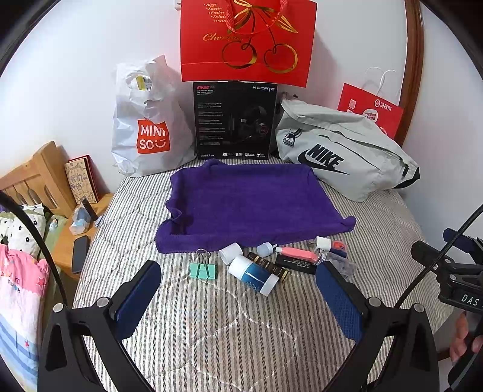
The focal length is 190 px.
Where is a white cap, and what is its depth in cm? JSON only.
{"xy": [232, 251], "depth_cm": 29.2}
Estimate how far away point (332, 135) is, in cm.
40.2
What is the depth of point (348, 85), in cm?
40.0
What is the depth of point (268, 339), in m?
0.214
